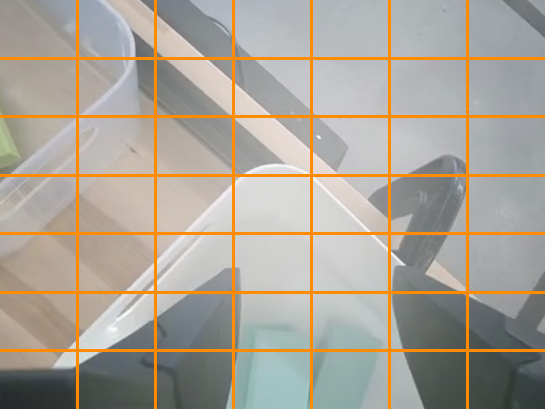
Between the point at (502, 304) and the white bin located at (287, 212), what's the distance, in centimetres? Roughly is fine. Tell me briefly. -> ~117cm
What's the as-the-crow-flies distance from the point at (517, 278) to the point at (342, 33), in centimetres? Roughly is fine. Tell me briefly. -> I'd say 90cm.
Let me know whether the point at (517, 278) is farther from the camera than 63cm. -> yes
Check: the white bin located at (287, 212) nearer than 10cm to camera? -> no
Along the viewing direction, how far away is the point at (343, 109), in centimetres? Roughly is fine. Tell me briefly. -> The depth is 121cm.
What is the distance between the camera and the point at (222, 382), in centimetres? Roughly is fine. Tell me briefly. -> Its depth is about 9cm.
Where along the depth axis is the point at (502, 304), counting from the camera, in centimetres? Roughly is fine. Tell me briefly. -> It's about 116cm away.
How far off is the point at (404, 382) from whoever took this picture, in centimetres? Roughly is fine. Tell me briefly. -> About 25cm from the camera.
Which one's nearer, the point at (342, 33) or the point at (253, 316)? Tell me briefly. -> The point at (253, 316) is closer.
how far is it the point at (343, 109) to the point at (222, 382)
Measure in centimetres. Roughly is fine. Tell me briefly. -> That's roughly 119cm.
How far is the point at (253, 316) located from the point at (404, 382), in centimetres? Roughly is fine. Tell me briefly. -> About 10cm, straight-line.
